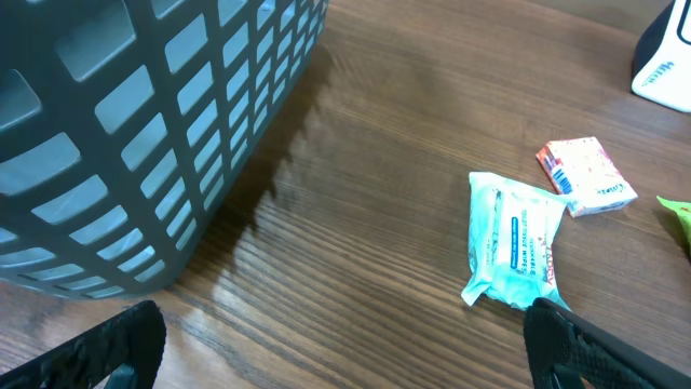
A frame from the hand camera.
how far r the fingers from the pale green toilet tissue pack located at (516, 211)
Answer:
Roughly 22.8 cm
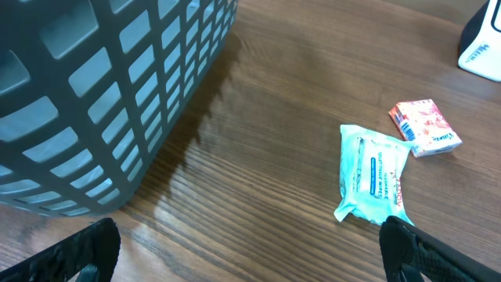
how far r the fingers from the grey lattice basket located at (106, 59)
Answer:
Roughly 10.7 cm
